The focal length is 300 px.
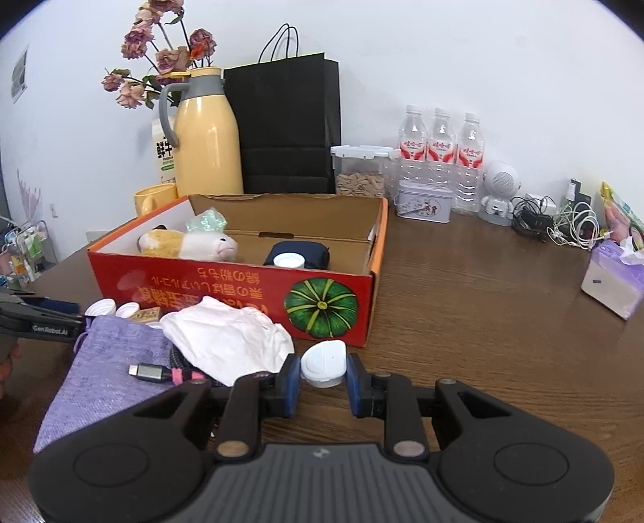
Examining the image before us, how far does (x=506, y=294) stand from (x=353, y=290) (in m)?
0.224

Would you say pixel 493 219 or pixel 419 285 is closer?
pixel 419 285

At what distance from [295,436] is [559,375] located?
235 mm

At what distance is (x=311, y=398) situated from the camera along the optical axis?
0.205 meters

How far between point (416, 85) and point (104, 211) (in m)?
1.221

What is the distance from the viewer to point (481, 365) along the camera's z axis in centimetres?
22.4

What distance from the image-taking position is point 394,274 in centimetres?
35.8

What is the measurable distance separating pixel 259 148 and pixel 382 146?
0.273 meters

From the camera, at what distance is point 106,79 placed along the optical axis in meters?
0.472

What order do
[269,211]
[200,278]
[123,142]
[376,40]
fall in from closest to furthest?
1. [200,278]
2. [269,211]
3. [376,40]
4. [123,142]

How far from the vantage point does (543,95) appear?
0.417 m

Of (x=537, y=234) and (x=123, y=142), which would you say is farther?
(x=123, y=142)

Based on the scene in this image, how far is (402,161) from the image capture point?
0.569 metres

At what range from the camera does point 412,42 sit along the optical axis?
458 mm

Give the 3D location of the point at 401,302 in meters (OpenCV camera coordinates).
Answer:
(0.083, 0.013, 0.307)

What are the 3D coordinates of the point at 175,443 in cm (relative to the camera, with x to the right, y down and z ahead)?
(-3.2, 3.3, 5.4)

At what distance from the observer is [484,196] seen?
1.863 ft

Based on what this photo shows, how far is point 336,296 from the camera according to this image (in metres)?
0.223

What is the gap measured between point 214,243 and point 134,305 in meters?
0.117

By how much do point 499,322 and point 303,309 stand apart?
0.666ft

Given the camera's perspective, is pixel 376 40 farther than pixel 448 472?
Yes

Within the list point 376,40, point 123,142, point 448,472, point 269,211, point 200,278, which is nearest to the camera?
point 448,472

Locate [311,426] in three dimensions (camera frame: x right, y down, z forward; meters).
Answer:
(-0.008, 0.090, 0.184)
